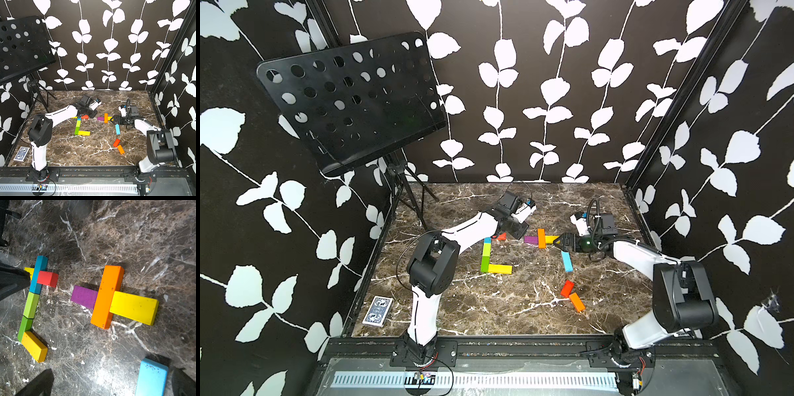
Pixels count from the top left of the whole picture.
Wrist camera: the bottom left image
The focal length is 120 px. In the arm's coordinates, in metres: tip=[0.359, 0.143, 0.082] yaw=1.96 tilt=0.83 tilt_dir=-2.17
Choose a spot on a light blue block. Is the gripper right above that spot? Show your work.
Light blue block: at (150, 383)
Spot straight below the gripper: (138, 359)
Error right in the picture ≈ 0.017 m
Error up in the picture ≈ -0.020 m
Picture right, in the arm's axes = (cos(yaw), sin(yaw)) = (cos(1.96), sin(1.96)) = (-0.379, 0.925)
Picture up, in the arm's axes = (-sin(yaw), cos(yaw)) = (-0.925, -0.379)
Move = error right × picture right + error up × picture up = 0.017 × (-0.379, 0.925) + (-0.020) × (-0.925, -0.379) = (0.012, 0.023) m
Target = tip + move = (0.359, 0.143) + (0.012, 0.023) = (0.371, 0.166) m
Length of the move = √(0.012² + 0.023²) = 0.026 m
Lined up (within 0.02 m)? 0.026 ≥ 0.02, so no
